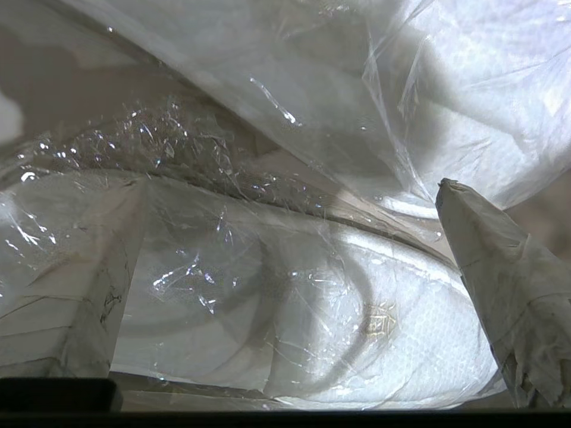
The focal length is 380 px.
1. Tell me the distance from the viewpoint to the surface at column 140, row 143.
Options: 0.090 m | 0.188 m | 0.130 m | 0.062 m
0.130 m
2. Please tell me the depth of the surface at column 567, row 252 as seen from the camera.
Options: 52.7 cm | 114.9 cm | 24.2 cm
24.2 cm
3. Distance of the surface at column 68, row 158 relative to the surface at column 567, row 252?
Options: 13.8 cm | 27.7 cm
27.7 cm
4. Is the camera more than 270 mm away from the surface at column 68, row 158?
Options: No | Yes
No
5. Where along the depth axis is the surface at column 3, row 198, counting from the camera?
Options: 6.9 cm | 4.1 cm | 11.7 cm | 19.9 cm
11.7 cm
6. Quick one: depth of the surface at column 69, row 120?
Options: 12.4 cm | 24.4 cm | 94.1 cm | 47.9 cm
12.4 cm
